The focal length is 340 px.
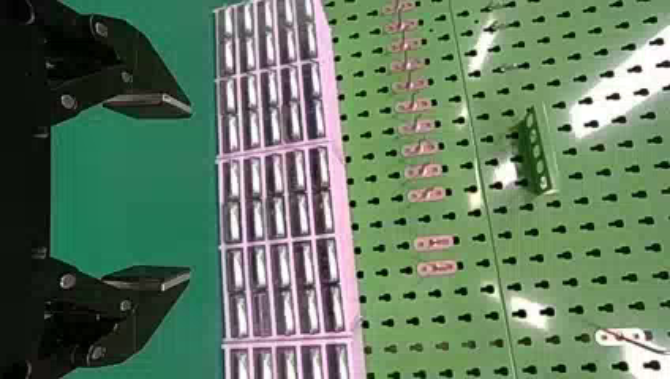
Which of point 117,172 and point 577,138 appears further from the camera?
point 577,138

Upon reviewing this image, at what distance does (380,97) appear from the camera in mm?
765

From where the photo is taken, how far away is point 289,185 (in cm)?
60.3

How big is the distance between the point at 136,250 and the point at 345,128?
0.488 m

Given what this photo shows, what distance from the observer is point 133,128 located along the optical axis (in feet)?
1.460

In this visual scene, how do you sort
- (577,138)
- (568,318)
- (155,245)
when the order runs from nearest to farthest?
(155,245)
(568,318)
(577,138)

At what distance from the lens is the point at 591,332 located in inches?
24.07

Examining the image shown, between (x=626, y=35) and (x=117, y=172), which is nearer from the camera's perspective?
(x=117, y=172)

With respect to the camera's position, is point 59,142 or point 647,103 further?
point 647,103

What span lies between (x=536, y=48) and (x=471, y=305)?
21.80 inches

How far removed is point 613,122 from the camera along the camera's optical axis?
2.185 ft

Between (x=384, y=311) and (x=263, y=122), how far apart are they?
0.443 m

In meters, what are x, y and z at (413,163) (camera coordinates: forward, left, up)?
(0.725, -0.162, 0.062)

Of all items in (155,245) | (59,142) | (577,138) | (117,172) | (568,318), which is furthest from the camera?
(577,138)

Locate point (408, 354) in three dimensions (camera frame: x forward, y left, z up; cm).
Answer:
(66.4, -14.0, -31.7)

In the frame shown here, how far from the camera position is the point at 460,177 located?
27.67 inches

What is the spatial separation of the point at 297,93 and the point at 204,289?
0.378 metres

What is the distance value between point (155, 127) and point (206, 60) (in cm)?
22.8

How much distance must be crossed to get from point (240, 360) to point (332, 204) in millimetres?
303

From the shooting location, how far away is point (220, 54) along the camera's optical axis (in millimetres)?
679

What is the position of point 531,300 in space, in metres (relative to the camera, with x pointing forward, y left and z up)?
(0.639, -0.368, -0.205)

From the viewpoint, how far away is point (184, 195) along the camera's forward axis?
533mm

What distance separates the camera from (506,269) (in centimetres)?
65.7
